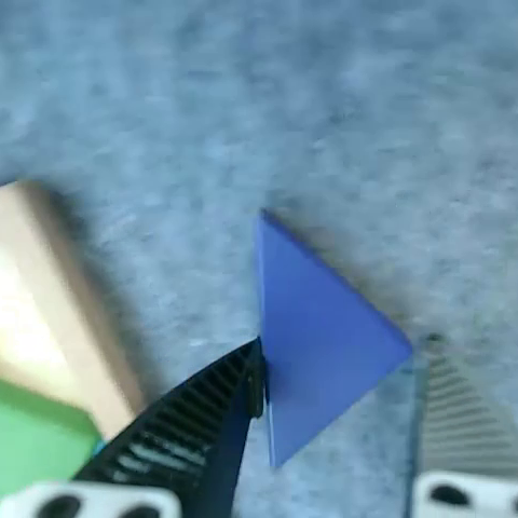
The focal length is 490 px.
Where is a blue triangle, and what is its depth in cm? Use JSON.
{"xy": [330, 345], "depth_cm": 11.0}
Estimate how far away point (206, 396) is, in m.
0.100
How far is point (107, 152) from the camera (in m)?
0.102
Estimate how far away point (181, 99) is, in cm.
9.6
